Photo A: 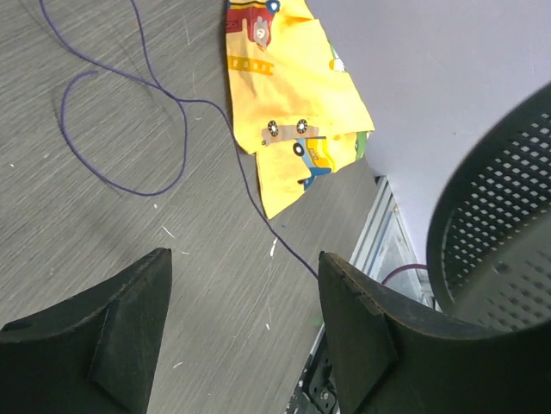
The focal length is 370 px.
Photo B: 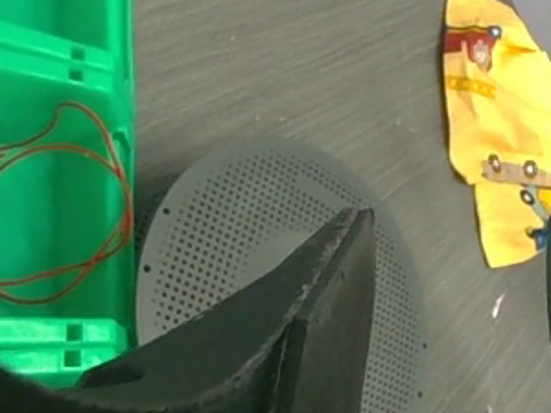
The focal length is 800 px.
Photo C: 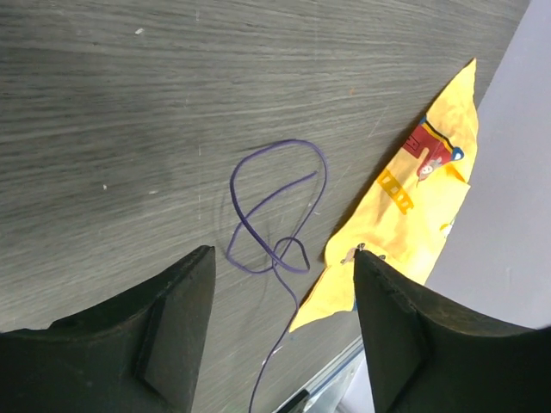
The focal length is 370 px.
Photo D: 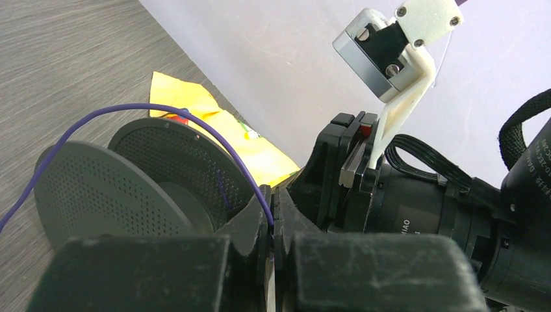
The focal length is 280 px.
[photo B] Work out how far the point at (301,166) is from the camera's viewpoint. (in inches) ~18.5 inches
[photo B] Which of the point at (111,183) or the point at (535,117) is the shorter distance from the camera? the point at (111,183)
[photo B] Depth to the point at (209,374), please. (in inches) ~3.0 inches
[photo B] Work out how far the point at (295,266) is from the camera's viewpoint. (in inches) ~4.5 inches
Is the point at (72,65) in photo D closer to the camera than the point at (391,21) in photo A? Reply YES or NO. YES
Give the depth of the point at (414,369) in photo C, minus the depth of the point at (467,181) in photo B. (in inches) -24.1 inches
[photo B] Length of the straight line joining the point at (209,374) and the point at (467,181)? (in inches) ~25.0 inches
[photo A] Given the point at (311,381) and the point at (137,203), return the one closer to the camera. the point at (137,203)
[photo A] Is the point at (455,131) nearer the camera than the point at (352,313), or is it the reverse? the point at (352,313)
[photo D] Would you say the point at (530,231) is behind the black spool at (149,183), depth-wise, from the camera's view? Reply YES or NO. NO
